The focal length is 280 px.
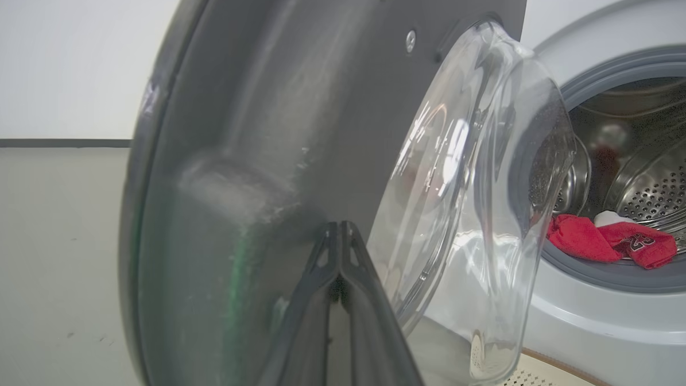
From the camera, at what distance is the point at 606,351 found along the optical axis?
16.93 inches

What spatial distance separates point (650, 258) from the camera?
0.41 meters

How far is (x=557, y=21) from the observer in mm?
346

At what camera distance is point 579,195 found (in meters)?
0.69

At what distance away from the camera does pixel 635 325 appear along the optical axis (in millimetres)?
408

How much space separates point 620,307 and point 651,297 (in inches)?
1.67

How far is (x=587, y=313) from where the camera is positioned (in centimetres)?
44.7

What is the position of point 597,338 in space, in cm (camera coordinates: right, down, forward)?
(42.0, 23.9, 43.3)

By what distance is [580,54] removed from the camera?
35.6 cm

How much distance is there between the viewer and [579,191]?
69.1 centimetres

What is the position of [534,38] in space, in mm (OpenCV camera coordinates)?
(252, -204, 366)

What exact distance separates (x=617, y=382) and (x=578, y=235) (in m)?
0.26

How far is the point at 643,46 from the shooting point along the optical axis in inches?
12.54

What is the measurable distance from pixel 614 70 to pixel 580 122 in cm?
38.4

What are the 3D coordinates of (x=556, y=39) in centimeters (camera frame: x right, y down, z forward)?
(27.8, -20.0, 35.9)

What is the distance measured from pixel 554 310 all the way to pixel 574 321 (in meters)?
0.03

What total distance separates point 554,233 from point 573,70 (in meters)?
0.26
